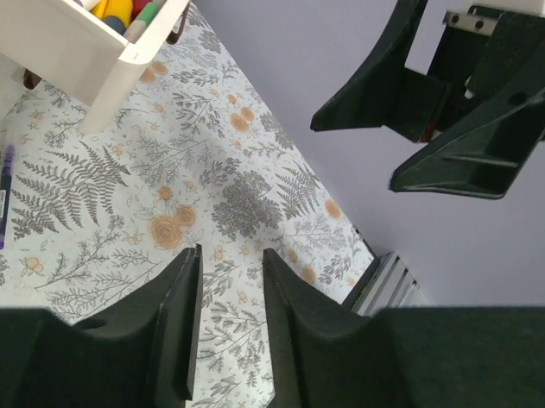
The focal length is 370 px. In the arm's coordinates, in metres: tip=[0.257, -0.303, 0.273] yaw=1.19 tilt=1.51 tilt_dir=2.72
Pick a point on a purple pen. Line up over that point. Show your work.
Purple pen: at (6, 177)
Going straight down, the gripper lands at: (60, 368)
Gap right in the image ≈ -0.099 m
Gap up in the image ≈ 0.163 m
Image right, in the arm's axes = (cos(yaw), sin(yaw)) = (cos(1.19), sin(1.19)) = (0.372, 0.928)
Image up, in the arm's axes = (-sin(yaw), cos(yaw)) = (-0.928, 0.372)
Move = gap right * image right + gap up * image up = -0.099 * (0.372, 0.928) + 0.163 * (-0.928, 0.372) = (-0.188, -0.031) m
Target = tip + move = (0.257, -0.303) + (-0.188, -0.031) = (0.069, -0.334) m
Length of the move = sqrt((-0.188)^2 + (-0.031)^2) = 0.191 m
Lined up already (within 0.02 m)? 0.191 >= 0.02, so no
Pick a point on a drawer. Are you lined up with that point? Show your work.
Drawer: at (36, 28)
Going straight down, the gripper lands at: (60, 368)
Gap right in the image ≈ -0.107 m
Gap up in the image ≈ 0.148 m
Image right, in the arm's axes = (cos(yaw), sin(yaw)) = (cos(1.19), sin(1.19)) = (0.372, 0.928)
Image up, in the arm's axes = (-sin(yaw), cos(yaw)) = (-0.928, 0.372)
Move = gap right * image right + gap up * image up = -0.107 * (0.372, 0.928) + 0.148 * (-0.928, 0.372) = (-0.177, -0.044) m
Target = tip + move = (0.257, -0.303) + (-0.177, -0.044) = (0.080, -0.347) m
Length of the move = sqrt((-0.177)^2 + (-0.044)^2) = 0.182 m
Lined up (within 0.02 m)? 0.182 >= 0.02, so no
